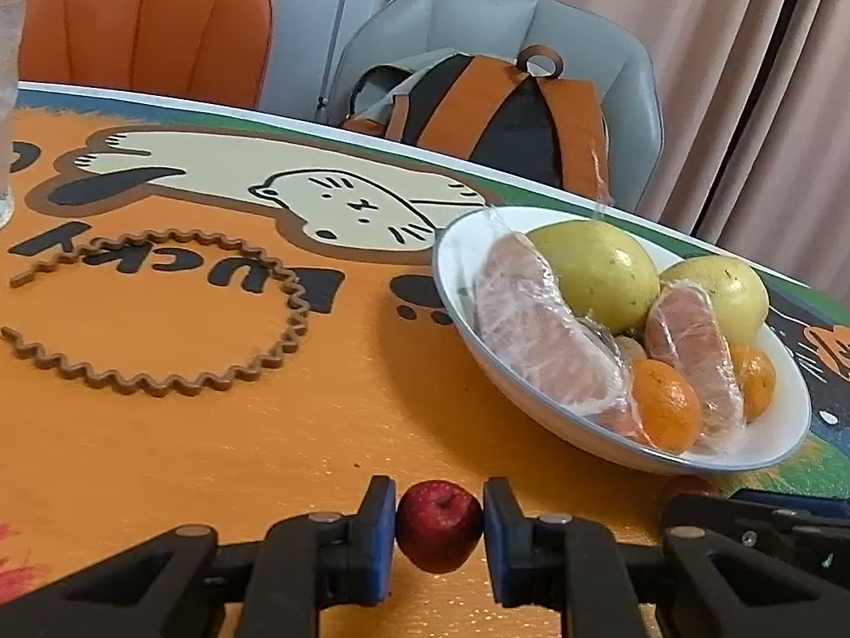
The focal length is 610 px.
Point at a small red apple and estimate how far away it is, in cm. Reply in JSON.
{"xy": [438, 523], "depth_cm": 12.8}
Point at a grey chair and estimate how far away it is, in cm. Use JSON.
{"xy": [514, 26], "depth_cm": 82.4}
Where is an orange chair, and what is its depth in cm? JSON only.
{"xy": [148, 18], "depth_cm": 82.2}
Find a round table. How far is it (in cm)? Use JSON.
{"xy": [140, 449], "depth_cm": 19.3}
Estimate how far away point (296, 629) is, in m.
0.067
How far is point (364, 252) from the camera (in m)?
0.342
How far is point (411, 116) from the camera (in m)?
0.715
